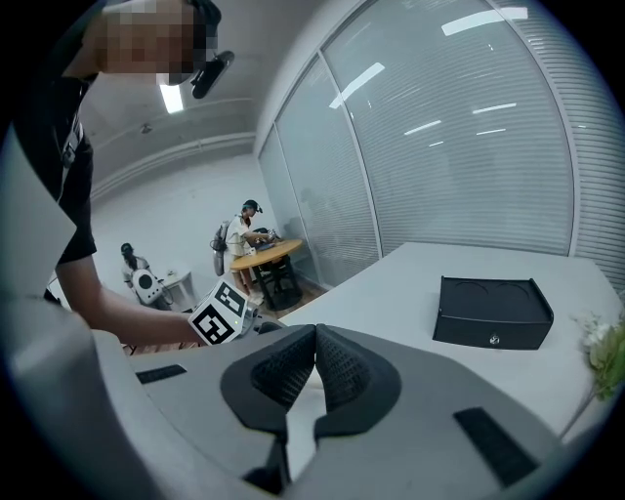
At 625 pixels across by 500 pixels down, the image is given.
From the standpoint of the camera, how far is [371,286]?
520 millimetres

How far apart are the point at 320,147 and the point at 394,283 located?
131.5 centimetres

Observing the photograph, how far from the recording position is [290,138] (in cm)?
153.5

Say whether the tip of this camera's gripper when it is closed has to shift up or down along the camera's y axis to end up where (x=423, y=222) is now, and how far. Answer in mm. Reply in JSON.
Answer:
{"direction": "up", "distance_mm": 230}

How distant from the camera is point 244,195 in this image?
9.248ft

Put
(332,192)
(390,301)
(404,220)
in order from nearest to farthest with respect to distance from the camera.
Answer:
(390,301) < (404,220) < (332,192)

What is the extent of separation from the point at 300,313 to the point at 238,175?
3271 millimetres

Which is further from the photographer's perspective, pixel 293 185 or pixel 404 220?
pixel 293 185

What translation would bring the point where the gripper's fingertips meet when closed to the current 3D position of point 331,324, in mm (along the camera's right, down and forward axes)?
(57, 152, 292)

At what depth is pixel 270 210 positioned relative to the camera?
3.09 metres

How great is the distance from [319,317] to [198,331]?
0.34 metres

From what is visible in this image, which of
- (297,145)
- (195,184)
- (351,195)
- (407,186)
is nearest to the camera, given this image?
(407,186)

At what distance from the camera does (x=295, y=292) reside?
225.9 centimetres

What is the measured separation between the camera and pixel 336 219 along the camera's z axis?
140.7 centimetres

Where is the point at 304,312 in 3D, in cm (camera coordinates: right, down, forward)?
(-3.4, 20.4, 48.4)

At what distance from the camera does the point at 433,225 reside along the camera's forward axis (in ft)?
2.22

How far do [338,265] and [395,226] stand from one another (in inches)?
35.11

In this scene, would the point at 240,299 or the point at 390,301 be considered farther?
the point at 390,301

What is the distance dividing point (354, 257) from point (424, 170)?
0.92 metres

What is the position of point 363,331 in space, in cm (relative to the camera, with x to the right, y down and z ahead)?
(12.6, 19.8, 33.9)

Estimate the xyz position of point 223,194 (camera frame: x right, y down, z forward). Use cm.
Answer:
(-185.4, -119.3, 263.0)

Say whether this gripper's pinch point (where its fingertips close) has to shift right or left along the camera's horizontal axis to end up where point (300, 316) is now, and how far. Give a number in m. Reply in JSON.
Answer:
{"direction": "left", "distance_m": 0.039}

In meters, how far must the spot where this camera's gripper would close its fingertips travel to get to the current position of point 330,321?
0.34

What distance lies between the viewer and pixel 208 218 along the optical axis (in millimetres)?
2556

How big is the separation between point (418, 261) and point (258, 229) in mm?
2910

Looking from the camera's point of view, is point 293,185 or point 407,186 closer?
point 407,186

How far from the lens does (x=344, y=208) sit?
49.74 inches
